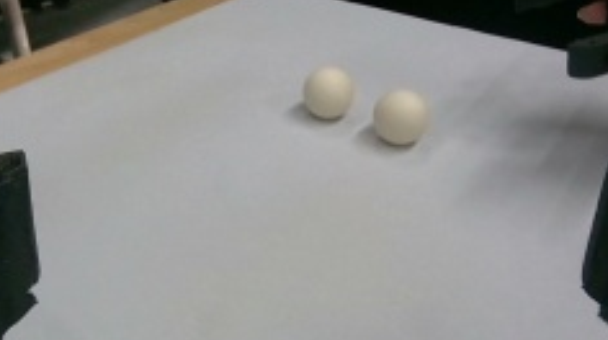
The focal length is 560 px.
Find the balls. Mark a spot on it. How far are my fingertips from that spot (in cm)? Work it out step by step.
Where the fingertips would meet: at (305, 192), depth ≈ 11.4 cm
Balls: at (328, 91), depth ≈ 42.6 cm
Forward = object depth − fingertip depth = 42.6 − 11.4 = 31.2 cm
Right of the fingertips ≈ 4.4 cm
Down from the fingertips ≈ -5.6 cm
Total distance = √(forward² + right² + down²) = √(31.2² + 4.4² + (-5.6)²) = 32.0 cm
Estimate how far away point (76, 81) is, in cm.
50.1
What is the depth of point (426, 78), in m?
0.509
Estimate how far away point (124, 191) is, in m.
0.369
